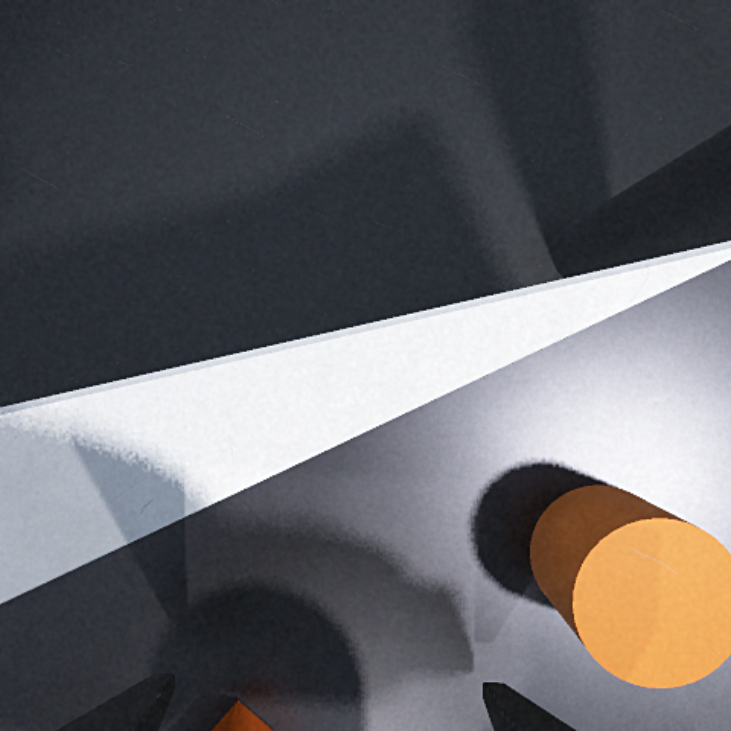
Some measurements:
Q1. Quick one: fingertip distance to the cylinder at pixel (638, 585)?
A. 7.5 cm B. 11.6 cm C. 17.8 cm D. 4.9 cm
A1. A.

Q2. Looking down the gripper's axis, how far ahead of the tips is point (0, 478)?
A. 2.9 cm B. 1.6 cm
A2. B.

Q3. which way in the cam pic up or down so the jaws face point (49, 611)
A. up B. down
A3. A.

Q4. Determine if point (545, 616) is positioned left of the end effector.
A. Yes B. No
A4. B.

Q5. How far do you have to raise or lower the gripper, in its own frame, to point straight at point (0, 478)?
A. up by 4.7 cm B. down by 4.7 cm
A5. A.

